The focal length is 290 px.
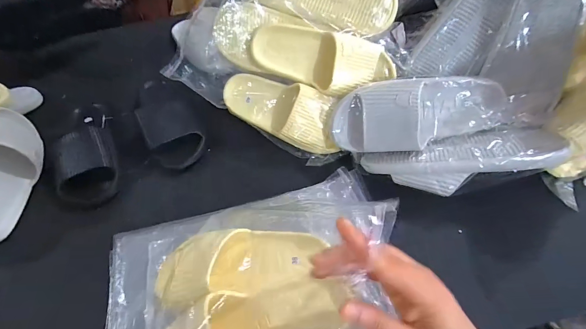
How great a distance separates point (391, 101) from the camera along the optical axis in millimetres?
435

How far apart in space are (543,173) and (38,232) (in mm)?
818

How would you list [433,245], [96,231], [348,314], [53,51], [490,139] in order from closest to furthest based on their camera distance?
[348,314]
[490,139]
[96,231]
[433,245]
[53,51]

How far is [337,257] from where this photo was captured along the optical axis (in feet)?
0.702

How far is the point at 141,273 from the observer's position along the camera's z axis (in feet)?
1.395

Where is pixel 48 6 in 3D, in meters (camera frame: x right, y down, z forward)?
(-0.593, -0.383, 0.707)

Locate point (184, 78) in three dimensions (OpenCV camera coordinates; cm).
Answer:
(-20.4, -16.1, 54.6)

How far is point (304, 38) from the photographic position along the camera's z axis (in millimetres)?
495

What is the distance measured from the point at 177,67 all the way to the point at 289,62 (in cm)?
21.6

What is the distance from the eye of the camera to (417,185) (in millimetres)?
435

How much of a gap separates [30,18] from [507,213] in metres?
1.097

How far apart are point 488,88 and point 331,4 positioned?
0.282 m

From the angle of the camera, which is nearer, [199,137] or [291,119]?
[291,119]

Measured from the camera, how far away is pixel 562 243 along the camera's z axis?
45.6 centimetres

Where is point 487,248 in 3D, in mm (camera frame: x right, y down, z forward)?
(340, 147, 509)

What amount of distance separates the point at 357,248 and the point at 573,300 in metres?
0.472

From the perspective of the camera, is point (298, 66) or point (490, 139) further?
point (298, 66)

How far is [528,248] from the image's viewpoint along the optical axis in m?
0.468

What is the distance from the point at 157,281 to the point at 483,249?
538 millimetres

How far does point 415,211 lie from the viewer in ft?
1.953

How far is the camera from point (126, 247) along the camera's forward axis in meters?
0.451

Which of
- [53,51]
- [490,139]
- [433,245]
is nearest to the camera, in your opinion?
[490,139]
